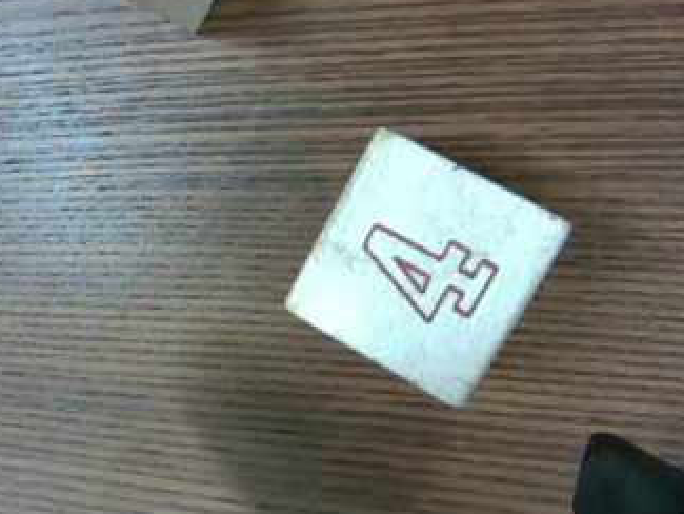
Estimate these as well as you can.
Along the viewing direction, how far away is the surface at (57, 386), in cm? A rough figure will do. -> 14 centimeters.
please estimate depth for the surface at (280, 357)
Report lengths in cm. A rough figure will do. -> 13 centimeters.
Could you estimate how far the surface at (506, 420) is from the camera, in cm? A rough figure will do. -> 13 centimeters.
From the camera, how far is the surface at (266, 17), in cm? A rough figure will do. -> 13 centimeters.
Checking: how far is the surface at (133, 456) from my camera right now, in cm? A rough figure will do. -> 14 centimeters.
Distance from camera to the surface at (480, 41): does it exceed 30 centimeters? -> No.
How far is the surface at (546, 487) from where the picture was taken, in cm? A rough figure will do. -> 13 centimeters.
